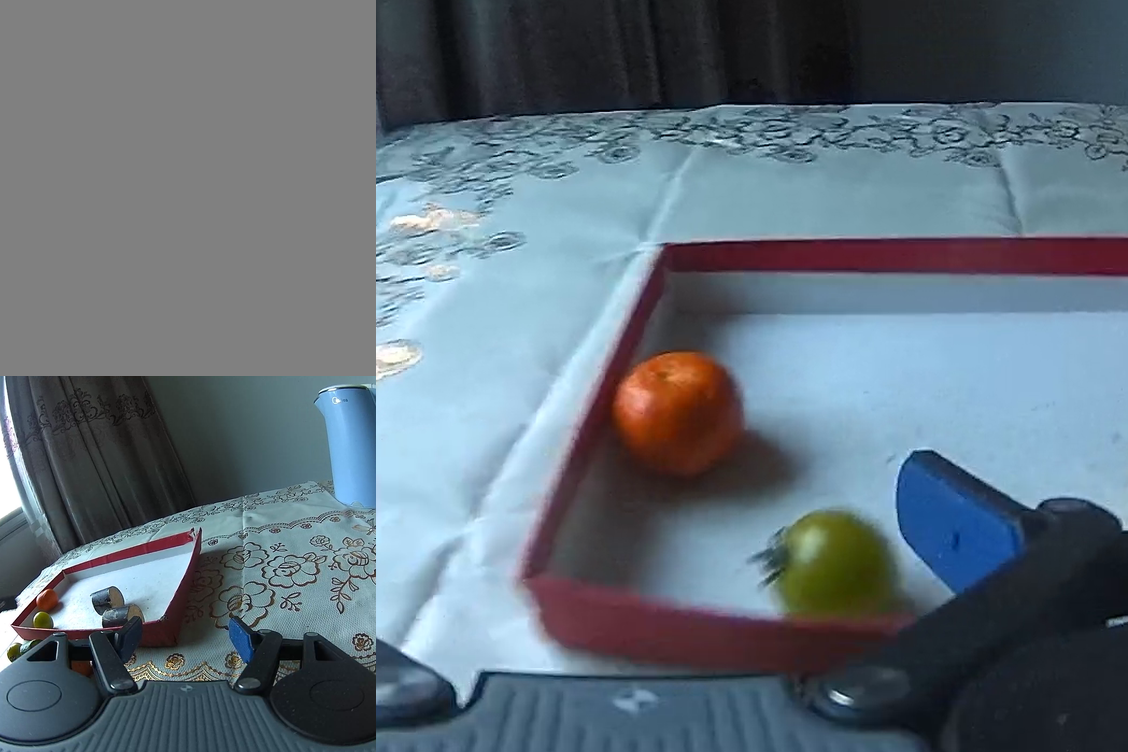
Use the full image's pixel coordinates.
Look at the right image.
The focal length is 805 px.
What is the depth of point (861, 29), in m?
1.247
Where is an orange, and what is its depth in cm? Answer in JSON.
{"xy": [679, 414], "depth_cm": 25.1}
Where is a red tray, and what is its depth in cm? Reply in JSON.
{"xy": [981, 255], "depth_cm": 31.8}
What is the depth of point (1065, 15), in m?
1.023
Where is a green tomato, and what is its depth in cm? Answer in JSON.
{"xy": [836, 561], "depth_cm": 19.2}
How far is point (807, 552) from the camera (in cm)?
19.6
